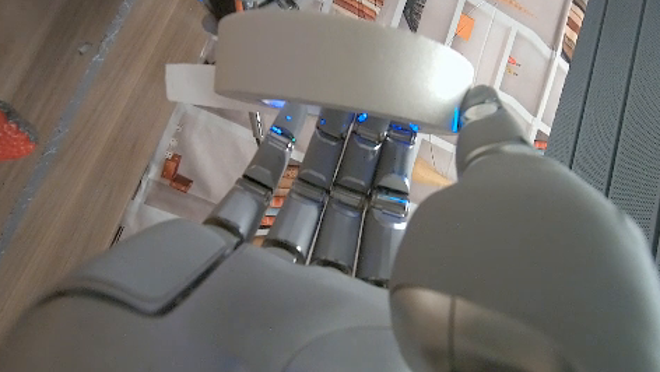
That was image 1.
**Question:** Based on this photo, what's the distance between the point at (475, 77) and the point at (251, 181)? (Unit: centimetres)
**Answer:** Approximately 79.2 centimetres.

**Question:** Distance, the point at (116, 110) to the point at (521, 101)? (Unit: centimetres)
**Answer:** Approximately 87.1 centimetres.

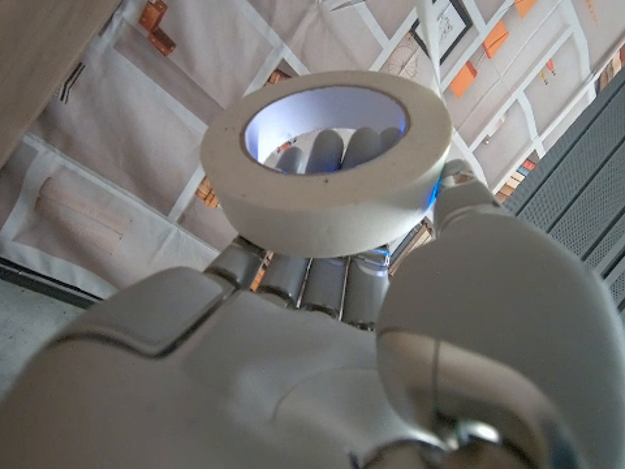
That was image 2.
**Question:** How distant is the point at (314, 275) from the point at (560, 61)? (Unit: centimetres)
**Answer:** Approximately 89.8 centimetres.

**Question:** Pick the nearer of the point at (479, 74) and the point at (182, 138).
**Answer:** The point at (182, 138).

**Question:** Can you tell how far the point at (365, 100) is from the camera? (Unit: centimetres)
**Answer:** Approximately 15.4 centimetres.

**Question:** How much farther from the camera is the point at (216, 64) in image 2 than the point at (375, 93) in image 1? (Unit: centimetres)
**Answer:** 42.9 centimetres.

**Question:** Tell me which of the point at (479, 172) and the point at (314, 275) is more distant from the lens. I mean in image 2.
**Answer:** The point at (479, 172).

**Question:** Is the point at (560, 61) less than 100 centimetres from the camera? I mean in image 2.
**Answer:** Yes.

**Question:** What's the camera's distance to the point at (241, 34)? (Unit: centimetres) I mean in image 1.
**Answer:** Approximately 10.6 centimetres.

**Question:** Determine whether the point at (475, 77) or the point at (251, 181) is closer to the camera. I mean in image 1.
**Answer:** The point at (251, 181).

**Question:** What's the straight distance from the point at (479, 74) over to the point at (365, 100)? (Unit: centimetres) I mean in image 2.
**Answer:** Approximately 64.7 centimetres.

